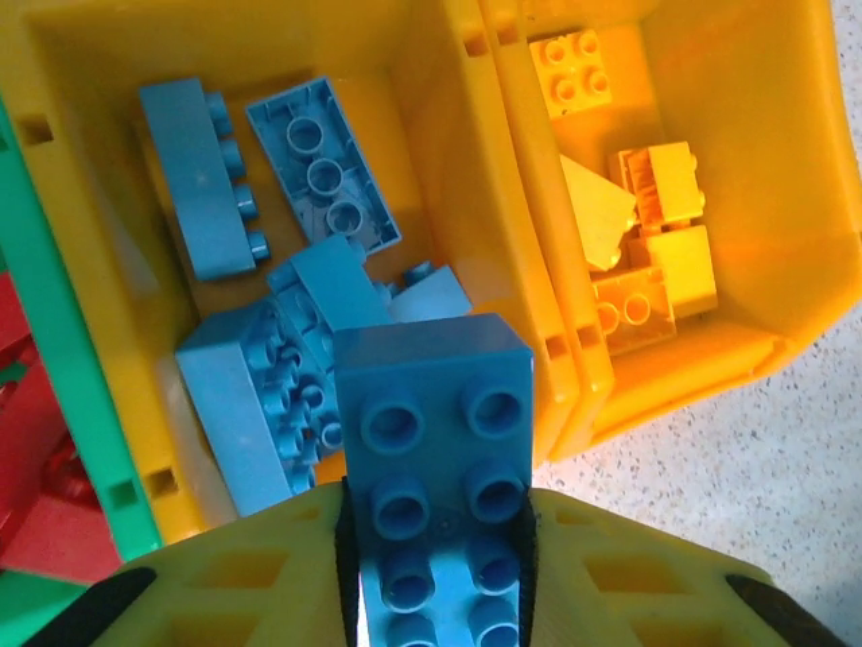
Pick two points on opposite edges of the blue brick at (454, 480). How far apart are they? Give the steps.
Physical size: about 3.1 cm
Opposite edges: (346, 480), (531, 480)
Size in pixels = 531 - 346 = 185 px
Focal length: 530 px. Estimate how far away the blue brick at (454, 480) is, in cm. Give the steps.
Depth = focal length * physical size / size in pixels = 530 * 3.1 / 185 = 8.9 cm
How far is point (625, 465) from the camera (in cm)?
25.1
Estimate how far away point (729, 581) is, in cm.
6.0
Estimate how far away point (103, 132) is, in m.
0.145
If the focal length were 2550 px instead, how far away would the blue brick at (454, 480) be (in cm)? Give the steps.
Depth = focal length * physical size / size in pixels = 2550 * 3.1 / 185 = 42.7 cm
